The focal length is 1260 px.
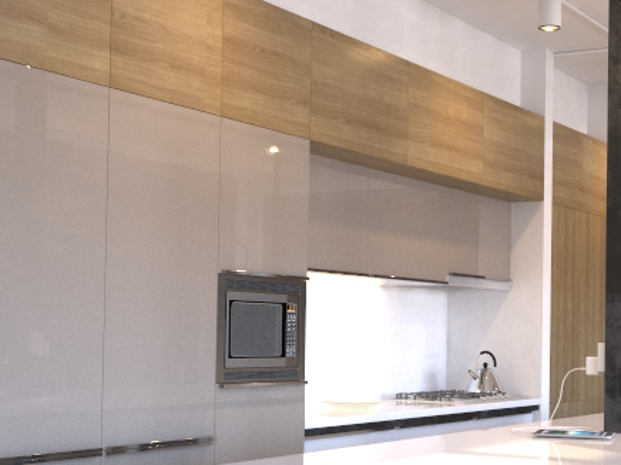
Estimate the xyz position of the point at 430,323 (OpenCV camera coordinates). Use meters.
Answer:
(0.70, 0.53, 7.28)

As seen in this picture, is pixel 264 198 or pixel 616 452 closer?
pixel 616 452

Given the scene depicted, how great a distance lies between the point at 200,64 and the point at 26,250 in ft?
3.55

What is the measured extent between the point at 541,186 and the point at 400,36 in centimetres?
155

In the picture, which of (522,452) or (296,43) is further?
(296,43)

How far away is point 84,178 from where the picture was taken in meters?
3.95

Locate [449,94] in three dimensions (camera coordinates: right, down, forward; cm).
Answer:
(68, -67, 618)

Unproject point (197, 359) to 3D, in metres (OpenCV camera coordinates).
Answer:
(-0.40, 0.44, 4.41)

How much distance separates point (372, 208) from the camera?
591 centimetres

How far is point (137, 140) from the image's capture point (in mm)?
4174

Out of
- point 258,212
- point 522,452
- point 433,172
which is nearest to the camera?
point 522,452

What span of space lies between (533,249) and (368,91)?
83.4 inches

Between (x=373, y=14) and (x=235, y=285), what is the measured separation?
1.80 m

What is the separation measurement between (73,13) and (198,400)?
1.39 m

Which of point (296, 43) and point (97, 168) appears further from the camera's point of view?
point (296, 43)

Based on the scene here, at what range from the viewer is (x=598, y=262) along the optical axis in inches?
314

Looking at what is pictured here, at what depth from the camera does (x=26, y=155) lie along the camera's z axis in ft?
12.3

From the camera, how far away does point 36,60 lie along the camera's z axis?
3.79 meters

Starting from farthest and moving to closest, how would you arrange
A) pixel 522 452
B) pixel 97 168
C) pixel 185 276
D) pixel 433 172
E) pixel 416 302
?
pixel 416 302 > pixel 433 172 > pixel 185 276 > pixel 97 168 > pixel 522 452

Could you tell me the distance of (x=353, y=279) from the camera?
6070 millimetres

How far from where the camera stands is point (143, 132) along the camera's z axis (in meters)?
4.20

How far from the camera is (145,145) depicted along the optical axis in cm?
421

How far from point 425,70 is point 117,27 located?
2.19 m
